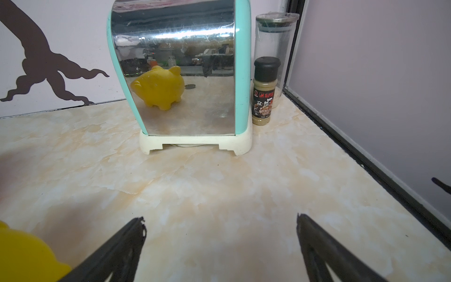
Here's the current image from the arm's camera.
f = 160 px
If the next step is backing off from the lidded jar seen at (276, 37), which way, right or left in the camera image, should the gripper head?
A) left
B) right

A)

If you pan a magnifier downward starting at the photo's top edge, which of the lidded jar seen at (276, 37) or the spice bottle seen at (265, 91) does it pass over first?
A) the lidded jar
B) the spice bottle

A)

Viewing this photo on a small screen that starts at the top and scrolls down, which of the lidded jar seen at (276, 37) or the spice bottle seen at (265, 91) comes into view last?
A) the spice bottle
B) the lidded jar

A)

